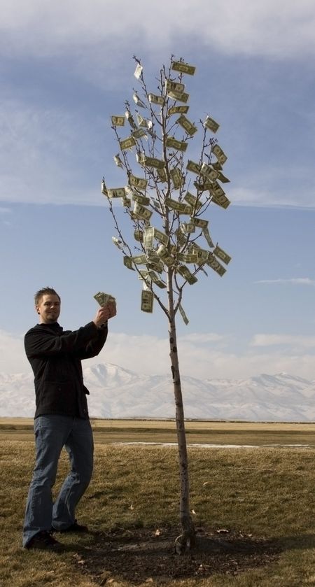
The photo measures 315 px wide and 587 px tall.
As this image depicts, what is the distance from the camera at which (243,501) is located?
10.9 metres

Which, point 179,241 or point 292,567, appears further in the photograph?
point 179,241

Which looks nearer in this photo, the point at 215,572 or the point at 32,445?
the point at 215,572

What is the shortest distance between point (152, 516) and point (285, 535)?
2.32 metres

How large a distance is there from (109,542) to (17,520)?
6.16ft

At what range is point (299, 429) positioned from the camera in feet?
133

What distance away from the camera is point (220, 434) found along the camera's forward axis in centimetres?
3092

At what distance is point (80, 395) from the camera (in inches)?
348

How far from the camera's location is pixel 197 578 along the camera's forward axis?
24.8ft

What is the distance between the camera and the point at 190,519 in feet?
28.4

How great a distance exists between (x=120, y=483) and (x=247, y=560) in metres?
4.06

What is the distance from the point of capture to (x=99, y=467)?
13.0m

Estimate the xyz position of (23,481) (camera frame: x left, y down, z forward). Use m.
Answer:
(2.69, 3.78, 12.03)

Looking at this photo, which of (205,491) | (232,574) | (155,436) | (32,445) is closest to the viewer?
(232,574)

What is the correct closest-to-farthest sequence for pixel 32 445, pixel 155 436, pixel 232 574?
pixel 232 574 < pixel 32 445 < pixel 155 436

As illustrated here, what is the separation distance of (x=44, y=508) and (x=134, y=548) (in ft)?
4.73

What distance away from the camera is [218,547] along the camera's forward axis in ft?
28.4

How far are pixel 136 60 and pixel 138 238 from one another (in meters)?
3.15

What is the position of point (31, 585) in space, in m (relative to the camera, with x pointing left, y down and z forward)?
(1.56, 3.63, 7.42)

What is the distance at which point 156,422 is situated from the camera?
5194 cm

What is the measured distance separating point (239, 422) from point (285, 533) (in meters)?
47.1

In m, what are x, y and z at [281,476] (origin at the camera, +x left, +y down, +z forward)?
(-2.54, 3.75, 12.30)

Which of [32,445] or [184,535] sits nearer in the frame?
[184,535]
